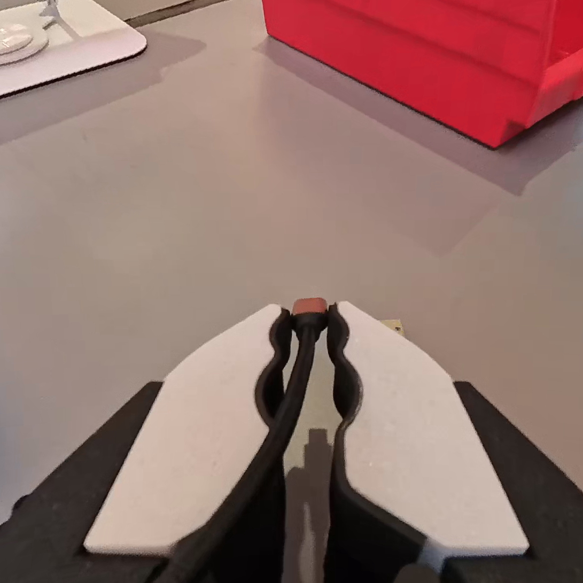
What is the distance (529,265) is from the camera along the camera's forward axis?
248 millimetres

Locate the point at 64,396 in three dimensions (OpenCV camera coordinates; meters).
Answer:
(-0.104, 0.051, 0.201)

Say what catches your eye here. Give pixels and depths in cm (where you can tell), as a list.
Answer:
- black usb-c cable (286,407)
- red bin (409,13): 31.9 cm
- grey table (186,230): 27.5 cm

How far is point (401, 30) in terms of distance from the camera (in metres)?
0.331

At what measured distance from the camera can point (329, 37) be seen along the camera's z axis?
15.45 inches

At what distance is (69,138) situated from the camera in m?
0.343

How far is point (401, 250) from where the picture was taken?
0.259 metres

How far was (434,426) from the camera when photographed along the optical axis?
79 mm

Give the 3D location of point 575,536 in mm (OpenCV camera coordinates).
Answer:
(42, 37, 58)

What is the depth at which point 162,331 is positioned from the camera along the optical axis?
0.224 m

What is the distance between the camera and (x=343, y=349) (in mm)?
103
